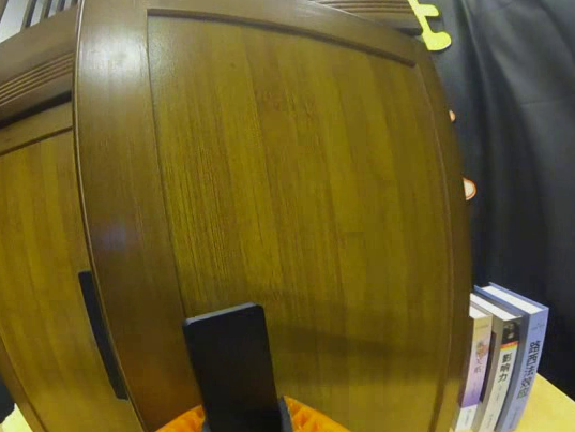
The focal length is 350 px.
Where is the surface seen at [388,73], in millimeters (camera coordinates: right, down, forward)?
(77, -121, 231)

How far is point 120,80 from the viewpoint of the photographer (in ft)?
0.42

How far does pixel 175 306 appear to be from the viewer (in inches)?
5.43

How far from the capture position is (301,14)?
0.610 feet

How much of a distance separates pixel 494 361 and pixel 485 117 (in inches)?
34.03

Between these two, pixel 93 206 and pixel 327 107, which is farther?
pixel 327 107

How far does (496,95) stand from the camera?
869mm

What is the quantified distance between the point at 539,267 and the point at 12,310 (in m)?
1.06

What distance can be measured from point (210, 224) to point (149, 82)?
0.08 meters

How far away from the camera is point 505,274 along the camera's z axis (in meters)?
0.87

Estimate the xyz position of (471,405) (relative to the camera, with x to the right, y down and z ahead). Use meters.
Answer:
(0.318, 0.339, 0.430)

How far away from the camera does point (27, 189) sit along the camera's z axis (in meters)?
0.28

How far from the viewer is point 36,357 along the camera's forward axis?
0.29m

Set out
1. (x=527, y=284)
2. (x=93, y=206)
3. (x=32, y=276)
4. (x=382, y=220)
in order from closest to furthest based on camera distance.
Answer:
(x=93, y=206) < (x=382, y=220) < (x=32, y=276) < (x=527, y=284)

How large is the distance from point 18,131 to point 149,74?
266mm

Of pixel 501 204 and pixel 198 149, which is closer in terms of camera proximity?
pixel 198 149

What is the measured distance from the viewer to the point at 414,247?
23.9cm
